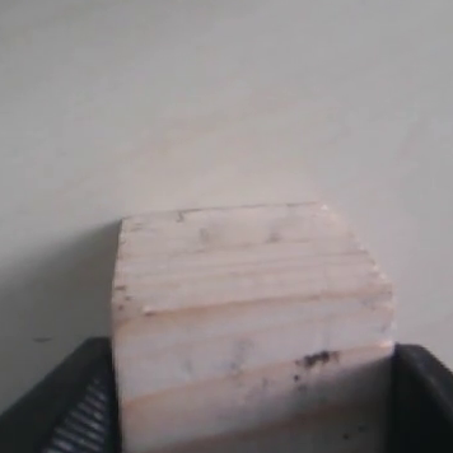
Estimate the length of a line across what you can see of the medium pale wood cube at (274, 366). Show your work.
Actual size: about 4.5 cm
Edge pixels: (119, 379), (388, 357)
Apparent size = sqrt((388 - 119)^2 + (379 - 357)^2) = 270 px
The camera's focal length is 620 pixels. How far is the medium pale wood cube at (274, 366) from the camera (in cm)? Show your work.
Distance from the camera = focal length * actual size / apparent size = 620 * 4.5 / 270 = 10.3 cm
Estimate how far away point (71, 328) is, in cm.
15.1
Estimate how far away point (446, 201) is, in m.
0.15
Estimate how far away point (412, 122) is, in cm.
14.6
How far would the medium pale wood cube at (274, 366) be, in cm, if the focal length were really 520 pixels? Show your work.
Distance from the camera = focal length * actual size / apparent size = 520 * 4.5 / 270 = 8.7 cm
